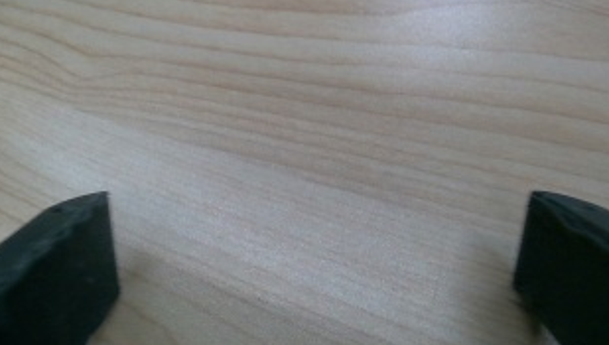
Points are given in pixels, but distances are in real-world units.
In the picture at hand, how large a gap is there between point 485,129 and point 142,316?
99mm

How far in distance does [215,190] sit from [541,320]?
80 millimetres

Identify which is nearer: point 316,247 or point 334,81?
point 316,247

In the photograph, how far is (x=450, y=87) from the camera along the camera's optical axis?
12.6 cm

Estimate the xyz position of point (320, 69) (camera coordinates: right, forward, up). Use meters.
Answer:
(0.004, 0.126, 0.030)

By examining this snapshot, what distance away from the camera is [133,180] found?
10.7cm

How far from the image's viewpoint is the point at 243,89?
12.2cm

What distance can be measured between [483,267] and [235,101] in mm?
76

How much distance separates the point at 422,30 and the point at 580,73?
47mm

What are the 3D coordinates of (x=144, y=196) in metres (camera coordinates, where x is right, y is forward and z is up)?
(-0.040, 0.105, -0.006)

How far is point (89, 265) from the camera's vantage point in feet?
0.238

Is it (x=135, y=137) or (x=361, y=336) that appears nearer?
(x=361, y=336)

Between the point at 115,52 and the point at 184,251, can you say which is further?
the point at 115,52

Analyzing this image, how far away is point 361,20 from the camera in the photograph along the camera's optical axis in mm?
137

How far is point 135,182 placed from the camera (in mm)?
107

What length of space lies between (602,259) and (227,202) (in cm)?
7.5

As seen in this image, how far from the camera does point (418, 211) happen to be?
0.351ft

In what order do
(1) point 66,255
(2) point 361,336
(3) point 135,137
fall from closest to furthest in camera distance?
(1) point 66,255, (2) point 361,336, (3) point 135,137

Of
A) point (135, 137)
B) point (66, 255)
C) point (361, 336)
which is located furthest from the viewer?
point (135, 137)

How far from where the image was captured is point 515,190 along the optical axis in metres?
0.111

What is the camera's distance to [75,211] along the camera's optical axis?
7.3 centimetres

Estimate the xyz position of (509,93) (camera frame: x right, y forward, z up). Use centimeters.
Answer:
(5.8, 12.6, 2.2)
